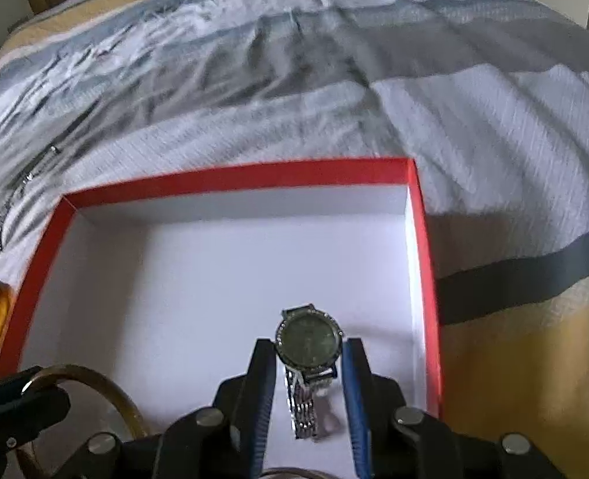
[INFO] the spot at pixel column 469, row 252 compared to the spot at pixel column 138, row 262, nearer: The spot at pixel column 469, row 252
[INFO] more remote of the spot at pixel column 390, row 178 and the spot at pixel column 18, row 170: The spot at pixel column 18, row 170
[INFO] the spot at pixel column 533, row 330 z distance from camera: 125 mm
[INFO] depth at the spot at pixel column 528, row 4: 371 mm
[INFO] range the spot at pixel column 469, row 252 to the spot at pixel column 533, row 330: 49 mm
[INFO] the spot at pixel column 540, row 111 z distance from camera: 202 mm
